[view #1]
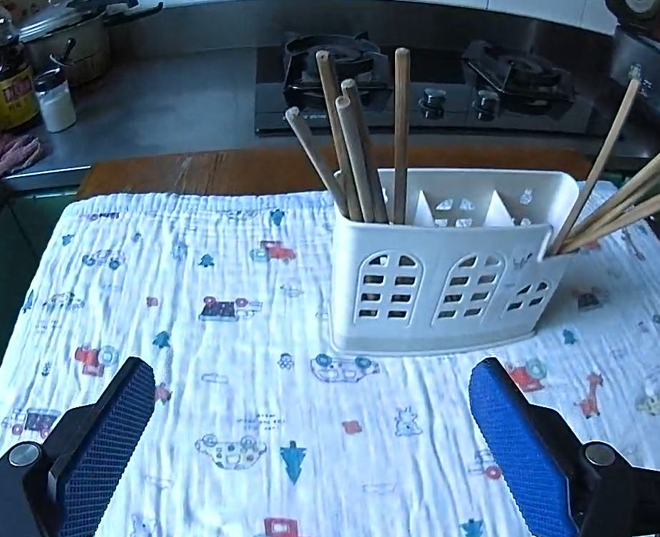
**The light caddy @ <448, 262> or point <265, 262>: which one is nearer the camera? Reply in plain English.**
Closer: the light caddy @ <448, 262>

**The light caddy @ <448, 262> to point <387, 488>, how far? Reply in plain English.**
164 mm

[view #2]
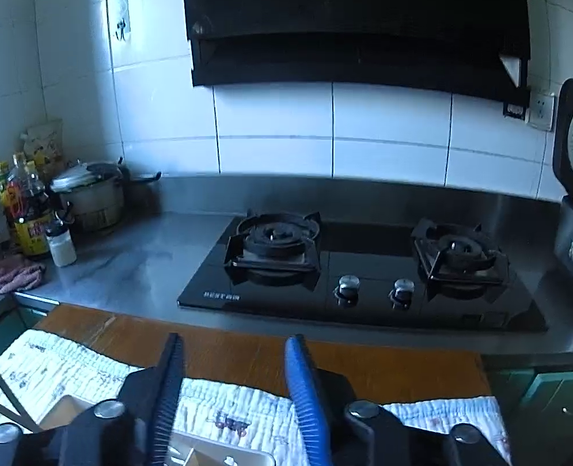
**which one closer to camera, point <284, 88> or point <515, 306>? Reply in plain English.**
Going with point <515, 306>.

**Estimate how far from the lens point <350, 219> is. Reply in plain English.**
Somewhere near 994 mm.

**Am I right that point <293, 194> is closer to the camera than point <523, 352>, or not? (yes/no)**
No

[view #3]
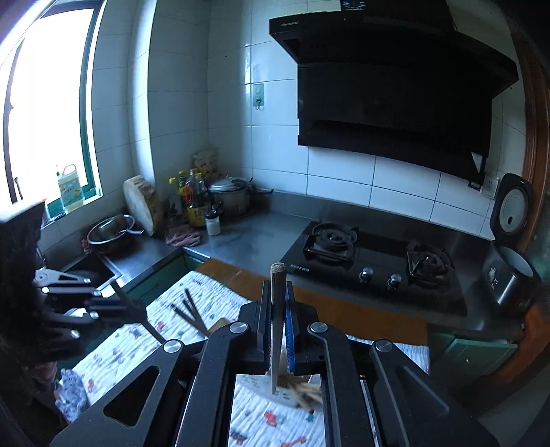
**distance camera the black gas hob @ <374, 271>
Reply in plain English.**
The black gas hob @ <374, 271> sits about 718 mm away.

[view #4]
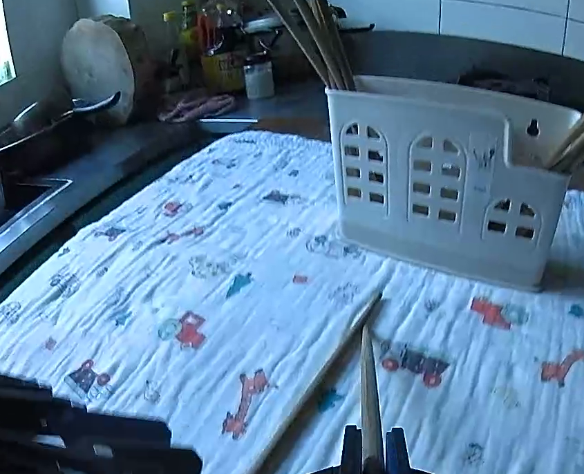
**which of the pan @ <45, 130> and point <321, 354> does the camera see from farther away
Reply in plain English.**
The pan @ <45, 130>, by depth.

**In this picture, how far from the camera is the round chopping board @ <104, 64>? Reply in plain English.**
It's roughly 878 mm from the lens.

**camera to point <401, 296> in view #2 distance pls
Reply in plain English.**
638 mm from the camera.

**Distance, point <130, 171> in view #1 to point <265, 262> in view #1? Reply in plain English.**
About 269 mm, straight-line.

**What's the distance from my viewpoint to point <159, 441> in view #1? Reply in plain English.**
297 mm.

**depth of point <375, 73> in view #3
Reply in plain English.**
It's roughly 590 mm from the lens.

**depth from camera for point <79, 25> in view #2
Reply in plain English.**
Its depth is about 869 mm.

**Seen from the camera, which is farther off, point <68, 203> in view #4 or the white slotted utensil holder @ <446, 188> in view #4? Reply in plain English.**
Point <68, 203> in view #4 lies farther out.

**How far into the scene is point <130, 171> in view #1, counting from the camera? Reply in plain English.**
That's 549 mm.

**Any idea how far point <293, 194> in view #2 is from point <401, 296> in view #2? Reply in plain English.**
It comes to 465 mm.

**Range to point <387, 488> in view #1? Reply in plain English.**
About 281 mm from the camera.

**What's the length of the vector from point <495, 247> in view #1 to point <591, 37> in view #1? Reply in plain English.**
Estimated: 1184 mm.

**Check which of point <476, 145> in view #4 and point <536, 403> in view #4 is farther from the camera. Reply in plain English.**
Point <476, 145> in view #4 is the farther one.

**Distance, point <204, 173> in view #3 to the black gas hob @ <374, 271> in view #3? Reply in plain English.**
I get 1044 mm.

